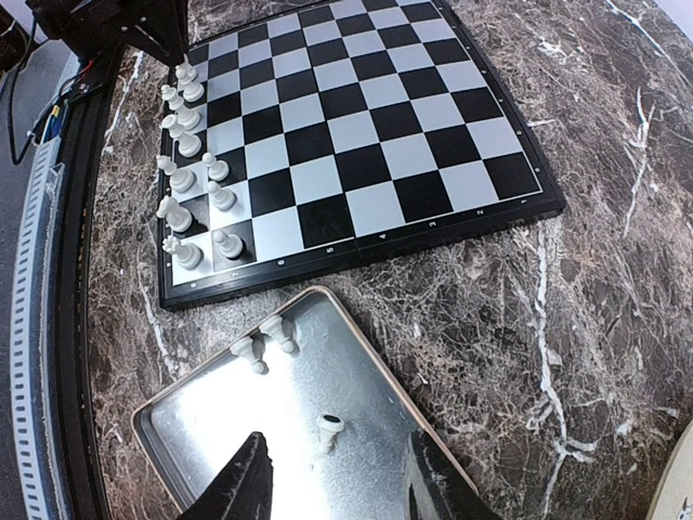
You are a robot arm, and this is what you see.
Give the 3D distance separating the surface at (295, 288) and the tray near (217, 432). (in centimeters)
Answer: 11.0 centimeters
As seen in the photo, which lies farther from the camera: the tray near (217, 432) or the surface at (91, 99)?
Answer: the surface at (91, 99)
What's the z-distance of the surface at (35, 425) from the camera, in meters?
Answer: 0.238 meters
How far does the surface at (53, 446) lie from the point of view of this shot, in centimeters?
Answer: 23.0 centimeters
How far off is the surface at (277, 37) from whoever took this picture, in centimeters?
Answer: 30.4 centimeters
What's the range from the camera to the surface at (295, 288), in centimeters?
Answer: 24.1 centimeters
